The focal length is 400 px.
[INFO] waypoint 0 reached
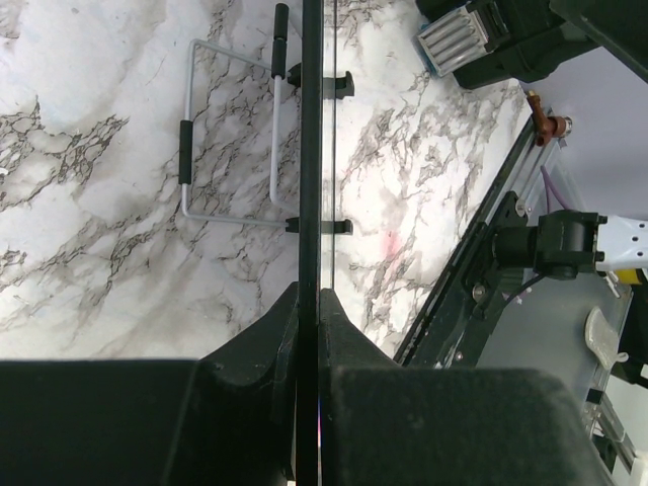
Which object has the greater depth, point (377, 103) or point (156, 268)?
Point (377, 103).
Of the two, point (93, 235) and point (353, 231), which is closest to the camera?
Point (93, 235).
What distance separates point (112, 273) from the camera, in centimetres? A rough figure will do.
About 30 cm.
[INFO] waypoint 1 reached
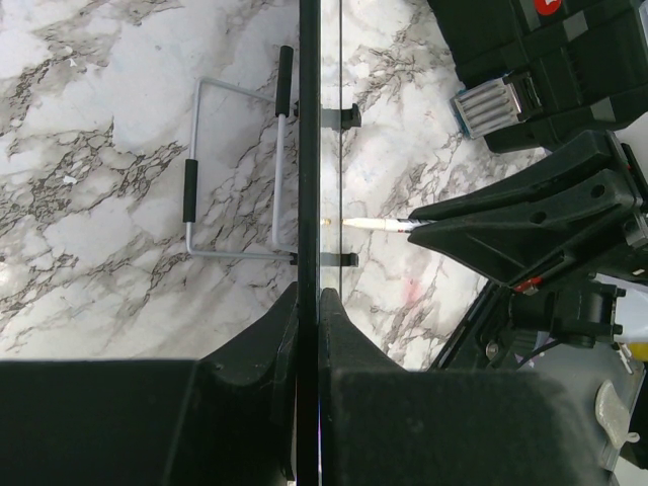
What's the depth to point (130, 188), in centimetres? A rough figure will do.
About 31 cm.
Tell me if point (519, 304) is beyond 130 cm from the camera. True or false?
False.
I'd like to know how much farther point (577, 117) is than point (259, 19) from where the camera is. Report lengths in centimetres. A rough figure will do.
About 10 cm.
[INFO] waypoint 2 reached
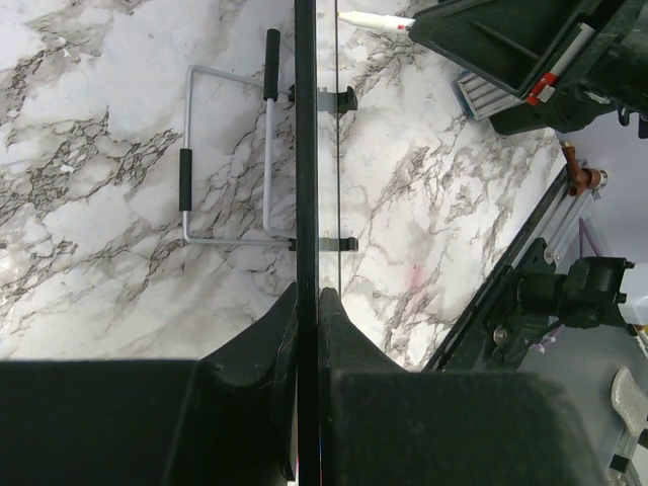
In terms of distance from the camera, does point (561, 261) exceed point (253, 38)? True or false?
True.
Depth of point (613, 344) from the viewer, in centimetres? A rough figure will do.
About 78 cm.
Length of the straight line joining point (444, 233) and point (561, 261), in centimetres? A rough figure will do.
About 31 cm.
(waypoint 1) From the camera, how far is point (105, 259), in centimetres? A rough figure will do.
About 30 cm.
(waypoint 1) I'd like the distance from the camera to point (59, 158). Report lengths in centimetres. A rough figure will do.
About 28 cm.
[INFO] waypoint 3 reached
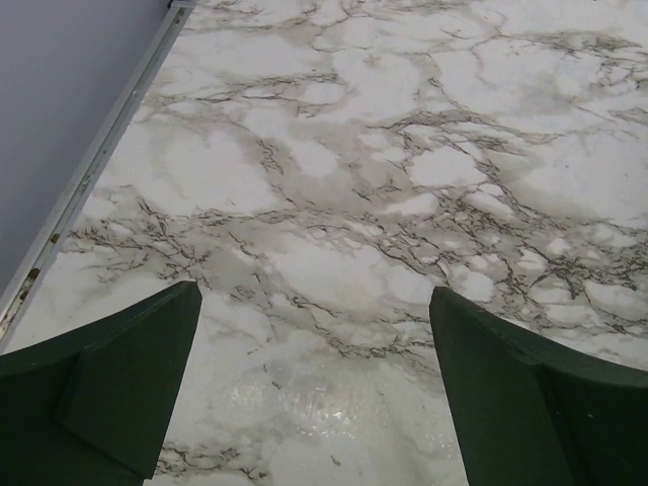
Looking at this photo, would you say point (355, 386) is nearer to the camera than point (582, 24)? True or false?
True.
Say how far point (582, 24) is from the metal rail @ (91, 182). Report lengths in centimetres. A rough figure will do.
About 47 cm.
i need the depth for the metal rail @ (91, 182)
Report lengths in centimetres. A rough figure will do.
About 31 cm.
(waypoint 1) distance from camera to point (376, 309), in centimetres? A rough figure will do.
About 46 cm.
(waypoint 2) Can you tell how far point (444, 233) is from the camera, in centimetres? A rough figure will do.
About 52 cm.
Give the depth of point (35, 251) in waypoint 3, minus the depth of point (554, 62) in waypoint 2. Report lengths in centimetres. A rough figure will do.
6 cm.
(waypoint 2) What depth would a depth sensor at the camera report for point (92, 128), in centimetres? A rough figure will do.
About 30 cm.
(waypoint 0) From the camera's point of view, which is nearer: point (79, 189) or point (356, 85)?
Point (79, 189).
